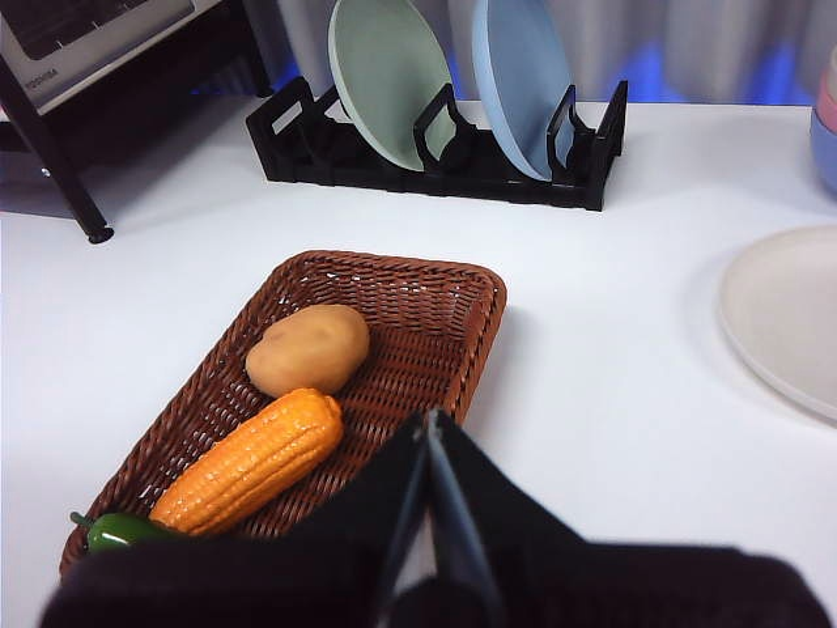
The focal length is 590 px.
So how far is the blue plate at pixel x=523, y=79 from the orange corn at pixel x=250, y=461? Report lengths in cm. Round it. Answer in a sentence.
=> The orange corn at pixel x=250, y=461 lies at a distance from the blue plate at pixel x=523, y=79 of about 45 cm.
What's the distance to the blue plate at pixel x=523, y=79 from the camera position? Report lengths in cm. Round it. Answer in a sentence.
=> The blue plate at pixel x=523, y=79 lies at roughly 59 cm from the camera.
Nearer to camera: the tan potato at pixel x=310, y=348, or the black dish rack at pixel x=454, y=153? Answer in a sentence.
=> Comparing the tan potato at pixel x=310, y=348 with the black dish rack at pixel x=454, y=153, the nearer to the camera is the tan potato.
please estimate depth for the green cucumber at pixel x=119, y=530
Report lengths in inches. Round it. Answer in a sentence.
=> From where the picture was taken, the green cucumber at pixel x=119, y=530 is about 13 in away.
